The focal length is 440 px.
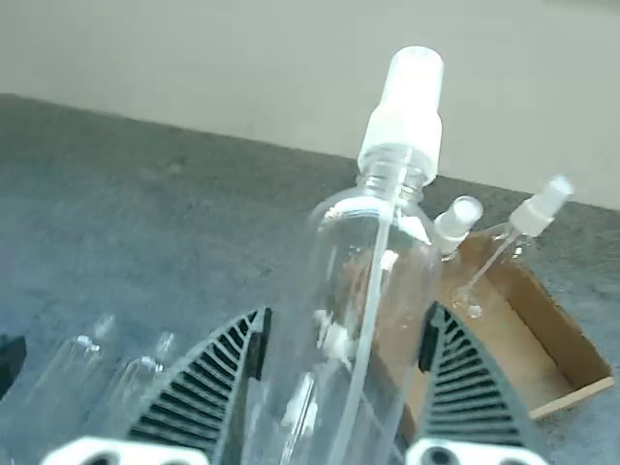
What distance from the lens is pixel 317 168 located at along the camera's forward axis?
49.4 cm

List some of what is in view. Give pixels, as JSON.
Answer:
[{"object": "clear bottle", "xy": [368, 261]}]

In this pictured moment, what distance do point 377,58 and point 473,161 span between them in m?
0.155

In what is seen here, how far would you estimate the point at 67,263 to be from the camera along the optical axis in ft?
1.234

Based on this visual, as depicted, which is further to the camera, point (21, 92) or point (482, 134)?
point (21, 92)

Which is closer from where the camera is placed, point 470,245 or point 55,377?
point 55,377

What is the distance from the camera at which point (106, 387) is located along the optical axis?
31.0 cm

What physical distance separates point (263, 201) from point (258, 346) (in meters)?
0.344

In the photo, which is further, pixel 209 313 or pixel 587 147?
pixel 587 147

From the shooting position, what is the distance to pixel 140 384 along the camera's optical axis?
31.4 centimetres

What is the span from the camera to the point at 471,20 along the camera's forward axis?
1.233 ft

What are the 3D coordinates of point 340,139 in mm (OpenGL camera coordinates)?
(21, 105, -493)

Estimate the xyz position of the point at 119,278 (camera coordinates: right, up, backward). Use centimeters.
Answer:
(-17.1, -3.9, -37.2)

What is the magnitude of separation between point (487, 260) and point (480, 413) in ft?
0.944

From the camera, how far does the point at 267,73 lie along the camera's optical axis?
17.81 inches

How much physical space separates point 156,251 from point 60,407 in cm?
14.4

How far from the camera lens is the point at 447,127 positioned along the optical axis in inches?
17.96

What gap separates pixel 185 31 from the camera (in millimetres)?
438
